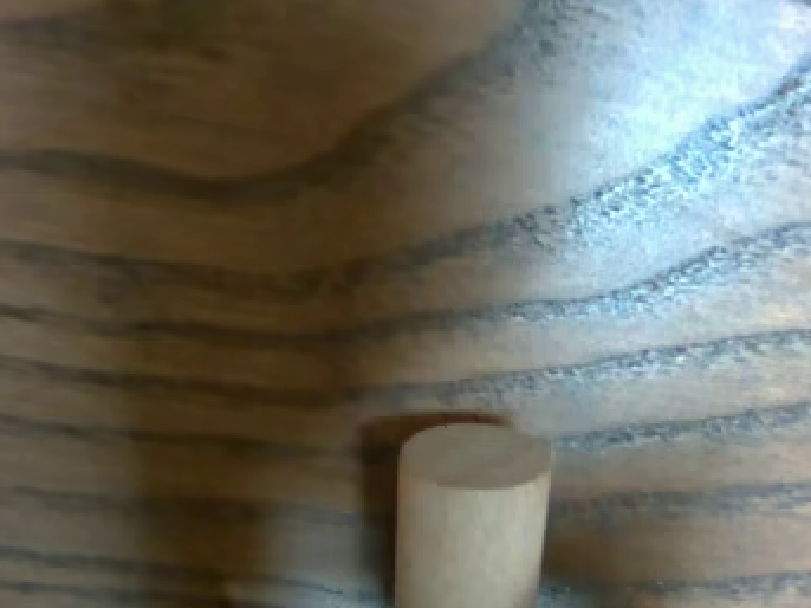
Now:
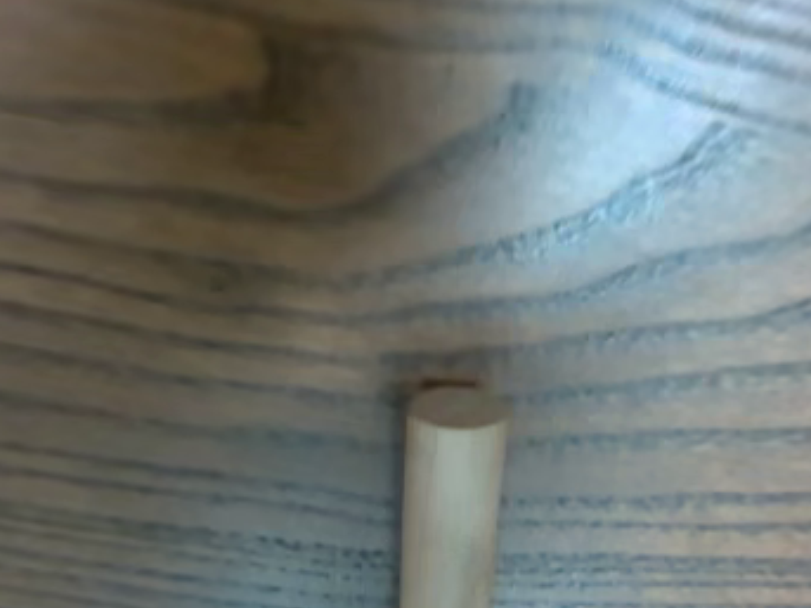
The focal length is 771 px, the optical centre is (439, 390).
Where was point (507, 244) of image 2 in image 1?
[527, 222]
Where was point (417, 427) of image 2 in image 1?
[409, 488]
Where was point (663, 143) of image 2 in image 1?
[753, 64]
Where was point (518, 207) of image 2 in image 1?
[543, 166]
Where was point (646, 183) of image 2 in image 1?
[729, 126]
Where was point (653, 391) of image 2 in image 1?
[741, 429]
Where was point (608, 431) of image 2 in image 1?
[678, 488]
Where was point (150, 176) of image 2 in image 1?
[2, 133]
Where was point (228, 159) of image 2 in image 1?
[115, 105]
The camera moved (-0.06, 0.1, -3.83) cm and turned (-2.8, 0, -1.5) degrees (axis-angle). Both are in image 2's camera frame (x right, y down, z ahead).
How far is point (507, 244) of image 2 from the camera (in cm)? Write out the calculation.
In image 1: (527, 222)
Lens distortion: small
Corrected for the turn = (527, 222) rotated by (2.8, 0, 1.5) degrees = (533, 184)
Shift in y = 184 - 244 = -60 px
Pixels from centre = 184 - 390 = -206 px
Depth = (focal length × move down - pixels from centre × move ahead) / shift = (771 × 0.1 - (-206) × (-3.83)) / (-60) = (77.1 - 788.98) / (-60) = -711.88 / (-60) = 11.9 cm
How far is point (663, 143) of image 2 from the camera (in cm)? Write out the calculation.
In image 1: (753, 64)
Lens distortion: small
Corrected for the turn = (753, 64) rotated by (2.8, 0, 1.5) degrees = (769, 27)
Shift in y = 27 - 143 = -116 px
Pixels from centre = 27 - 390 = -363 px
Depth = (focal length × move down - pixels from centre × move ahead) / shift = (771 × 0.1 - (-363) × (-3.83)) / (-116) = (77.1 - 1390.29) / (-116) = -1313.19 / (-116) = 11.3 cm
